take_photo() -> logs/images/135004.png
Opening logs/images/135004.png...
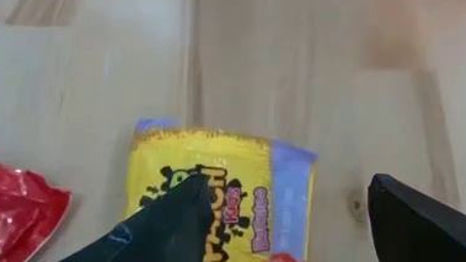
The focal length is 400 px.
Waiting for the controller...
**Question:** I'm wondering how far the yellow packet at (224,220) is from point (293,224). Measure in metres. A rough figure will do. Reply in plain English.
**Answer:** The vector from point (293,224) to the yellow packet at (224,220) has a length of 0.03 meters.

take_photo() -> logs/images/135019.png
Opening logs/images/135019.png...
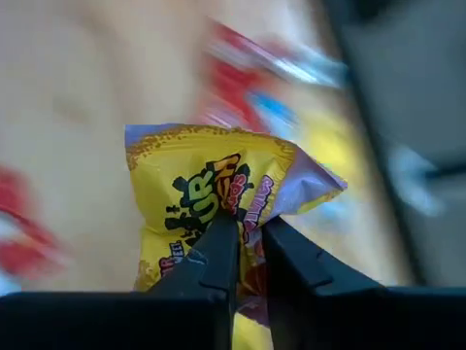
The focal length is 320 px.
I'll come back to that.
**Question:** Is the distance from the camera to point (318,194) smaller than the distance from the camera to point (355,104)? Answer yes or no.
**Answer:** Yes

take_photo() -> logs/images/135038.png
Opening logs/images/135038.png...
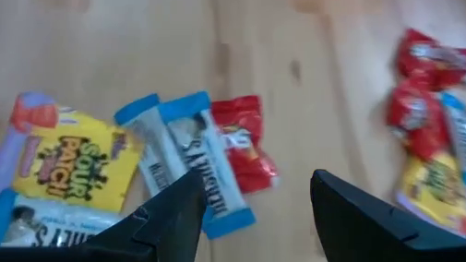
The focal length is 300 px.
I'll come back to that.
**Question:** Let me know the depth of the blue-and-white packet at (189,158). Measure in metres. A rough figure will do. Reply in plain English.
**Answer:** The blue-and-white packet at (189,158) lies at roughly 0.20 meters from the camera.

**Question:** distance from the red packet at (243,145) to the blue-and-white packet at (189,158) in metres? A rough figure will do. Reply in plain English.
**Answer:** The red packet at (243,145) and the blue-and-white packet at (189,158) are 0.04 meters apart.

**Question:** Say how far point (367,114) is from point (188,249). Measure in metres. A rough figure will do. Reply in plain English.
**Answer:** The Euclidean distance from point (367,114) to point (188,249) measures 0.24 meters.

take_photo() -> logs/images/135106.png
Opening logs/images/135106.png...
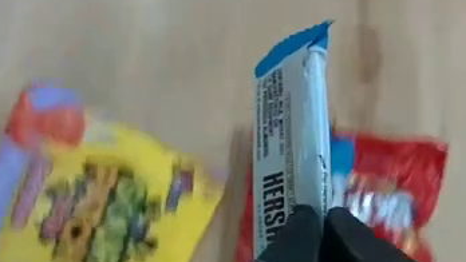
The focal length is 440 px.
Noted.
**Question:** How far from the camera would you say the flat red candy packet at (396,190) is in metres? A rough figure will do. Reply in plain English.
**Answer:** In this image, the depth of the flat red candy packet at (396,190) is roughly 0.17 meters.

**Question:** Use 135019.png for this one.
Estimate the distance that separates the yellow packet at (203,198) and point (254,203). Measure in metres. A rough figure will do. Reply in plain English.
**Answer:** The actual distance between the yellow packet at (203,198) and point (254,203) is close to 0.02 meters.

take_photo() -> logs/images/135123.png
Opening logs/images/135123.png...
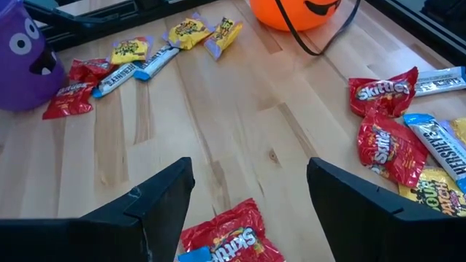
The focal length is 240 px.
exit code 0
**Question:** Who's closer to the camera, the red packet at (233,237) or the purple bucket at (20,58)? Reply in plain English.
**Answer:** Of the purple bucket at (20,58) and the red packet at (233,237), the one nearer the lens is the red packet.

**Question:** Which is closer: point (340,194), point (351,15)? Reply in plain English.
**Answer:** Comparing point (340,194) and point (351,15), the smaller distance from the camera belongs to point (340,194).

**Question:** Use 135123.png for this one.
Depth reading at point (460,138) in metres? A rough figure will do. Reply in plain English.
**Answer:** From where the picture was taken, point (460,138) is about 0.25 meters away.

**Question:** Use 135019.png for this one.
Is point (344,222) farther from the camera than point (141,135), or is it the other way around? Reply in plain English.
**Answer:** Given point (344,222) and point (141,135), the farther one from the lens is point (344,222).

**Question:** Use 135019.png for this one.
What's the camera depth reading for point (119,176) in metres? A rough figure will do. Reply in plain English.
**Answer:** The distance from the camera to point (119,176) is 0.24 meters.

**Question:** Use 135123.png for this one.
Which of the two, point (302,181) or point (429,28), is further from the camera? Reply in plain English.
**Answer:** As for point (302,181) and point (429,28), the farther away is point (429,28).

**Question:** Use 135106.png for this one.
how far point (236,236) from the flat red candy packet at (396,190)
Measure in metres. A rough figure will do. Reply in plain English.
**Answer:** Measured point to point, point (236,236) and the flat red candy packet at (396,190) are 0.07 meters apart.

